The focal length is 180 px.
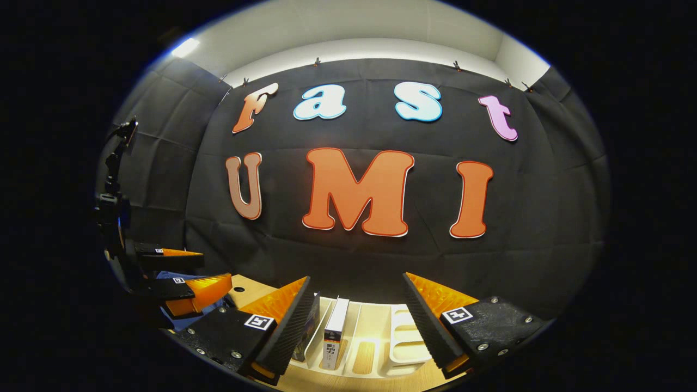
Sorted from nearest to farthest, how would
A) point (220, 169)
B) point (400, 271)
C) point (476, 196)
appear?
point (476, 196), point (400, 271), point (220, 169)

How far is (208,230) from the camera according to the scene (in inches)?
27.50

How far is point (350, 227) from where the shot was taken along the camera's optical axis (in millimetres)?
567

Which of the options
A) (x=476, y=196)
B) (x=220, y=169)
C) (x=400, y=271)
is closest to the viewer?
(x=476, y=196)

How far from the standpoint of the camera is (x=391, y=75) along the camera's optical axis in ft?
1.815

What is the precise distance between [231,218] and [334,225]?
52.1cm

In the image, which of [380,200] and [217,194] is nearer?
[380,200]

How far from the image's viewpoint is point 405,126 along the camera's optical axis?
520mm

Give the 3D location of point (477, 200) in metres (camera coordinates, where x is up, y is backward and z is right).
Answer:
(-0.003, -0.470, 0.429)

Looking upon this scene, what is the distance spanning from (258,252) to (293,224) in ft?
0.908

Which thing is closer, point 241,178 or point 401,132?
point 401,132

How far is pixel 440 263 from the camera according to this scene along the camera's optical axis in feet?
1.719

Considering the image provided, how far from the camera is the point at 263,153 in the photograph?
627 millimetres

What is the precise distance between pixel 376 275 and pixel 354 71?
987 mm

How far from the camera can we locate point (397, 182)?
0.524 metres

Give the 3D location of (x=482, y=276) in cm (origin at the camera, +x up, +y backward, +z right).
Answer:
(-35.3, -48.7, 54.1)

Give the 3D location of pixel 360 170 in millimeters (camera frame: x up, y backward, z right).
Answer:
(107, -549, 37)

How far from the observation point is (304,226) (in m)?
0.610

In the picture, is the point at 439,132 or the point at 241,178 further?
the point at 241,178

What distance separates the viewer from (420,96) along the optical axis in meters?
0.520

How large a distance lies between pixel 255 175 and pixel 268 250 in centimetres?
36.3

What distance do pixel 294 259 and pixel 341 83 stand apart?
0.863 metres

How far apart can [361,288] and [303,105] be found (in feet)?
2.890
